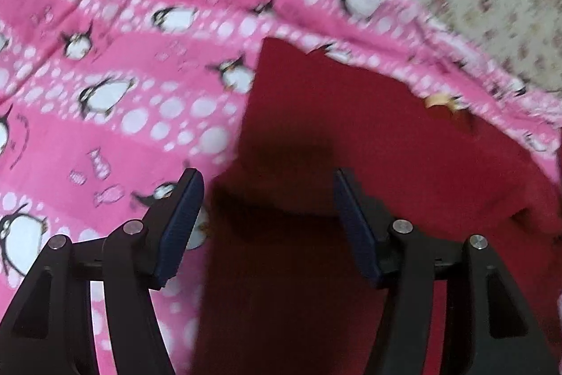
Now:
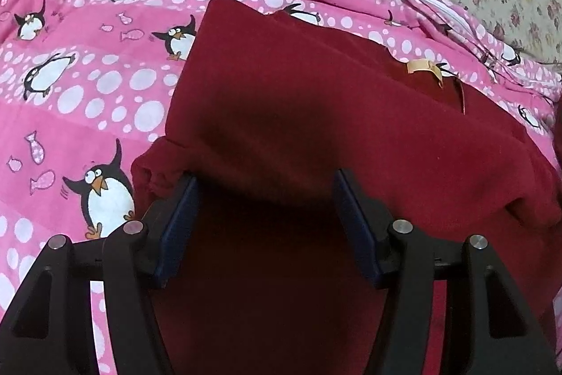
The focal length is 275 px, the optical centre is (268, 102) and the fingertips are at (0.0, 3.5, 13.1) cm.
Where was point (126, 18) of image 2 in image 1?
[179, 49]
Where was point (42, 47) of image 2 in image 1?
[93, 68]
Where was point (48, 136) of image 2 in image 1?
[114, 153]
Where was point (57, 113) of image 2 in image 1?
[122, 133]
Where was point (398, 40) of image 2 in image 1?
[418, 77]
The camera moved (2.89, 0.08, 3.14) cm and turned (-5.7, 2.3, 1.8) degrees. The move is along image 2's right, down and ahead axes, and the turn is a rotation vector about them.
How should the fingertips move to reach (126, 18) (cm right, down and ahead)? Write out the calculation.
Match in image 1: (179, 49)
Lens distortion: too large to triangulate
Depth ≈ 21.9 cm
Right of the camera ≈ -13.0 cm
Down from the camera ≈ -7.6 cm
From the fingertips = (right, down, depth) − fingertips = (-13.0, -7.6, 21.9) − (0.0, 3.5, 13.1) = (-13.0, -11.1, 8.8) cm
Between the fingers? no
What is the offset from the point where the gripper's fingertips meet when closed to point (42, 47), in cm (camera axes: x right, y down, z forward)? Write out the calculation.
Match in image 1: (93, 68)
Lens distortion: too large to triangulate
Depth ≈ 19.2 cm
Right of the camera ≈ -21.6 cm
Down from the camera ≈ -5.1 cm
From the fingertips = (right, down, depth) − fingertips = (-21.6, -5.1, 19.2) − (0.0, 3.5, 13.1) = (-21.6, -8.6, 6.1) cm
Between the fingers? no
